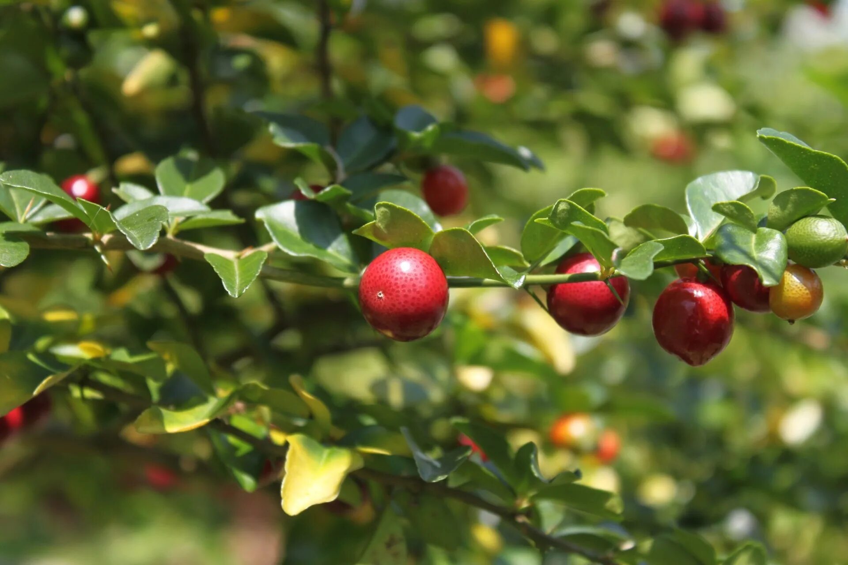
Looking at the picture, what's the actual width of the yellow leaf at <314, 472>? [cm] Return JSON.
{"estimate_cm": 1.3}

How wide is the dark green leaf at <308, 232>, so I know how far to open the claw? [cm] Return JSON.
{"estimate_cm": 1.0}

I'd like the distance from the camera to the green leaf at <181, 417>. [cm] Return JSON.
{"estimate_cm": 20.8}

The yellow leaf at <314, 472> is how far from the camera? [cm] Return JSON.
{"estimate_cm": 20.4}

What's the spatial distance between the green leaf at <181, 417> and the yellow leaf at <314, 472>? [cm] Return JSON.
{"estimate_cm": 2.4}

